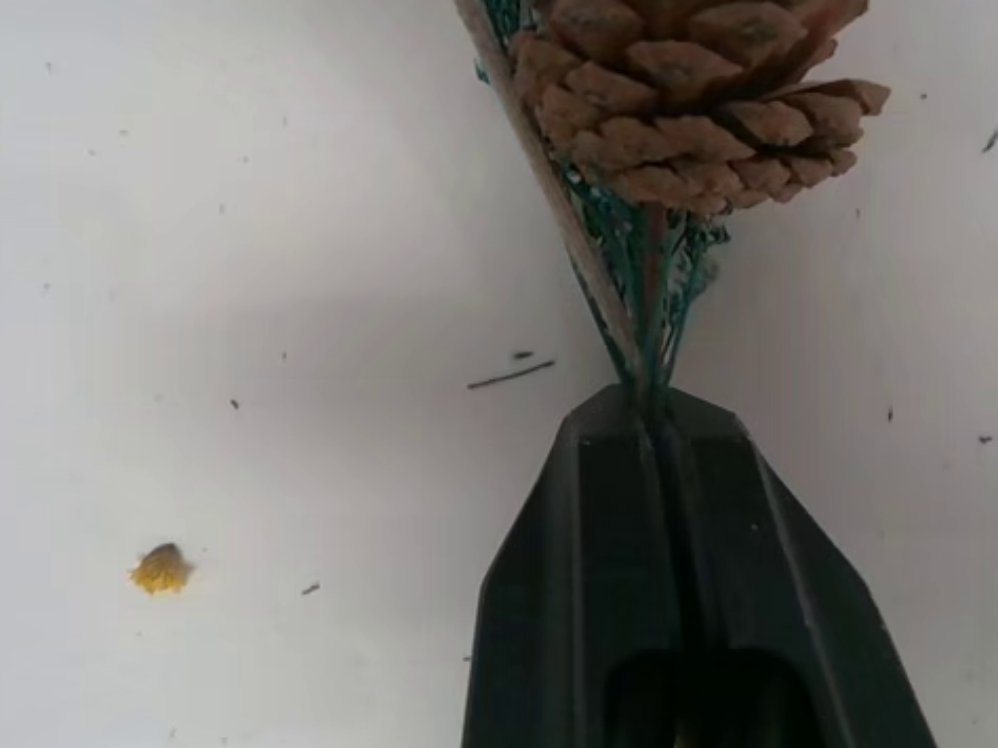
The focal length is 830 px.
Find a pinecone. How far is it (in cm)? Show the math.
Location: (689, 3)
Edges: (537, 27), (843, 27)
Apparent size = 843 - 537 = 306 px
Physical size ~ 3.2 cm
Depth = focal length * physical size / apparent size = 830 * 3.2 / 306 = 8.7 cm
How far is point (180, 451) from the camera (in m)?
0.11
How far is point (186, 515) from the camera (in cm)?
11.2
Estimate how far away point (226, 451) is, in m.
0.11
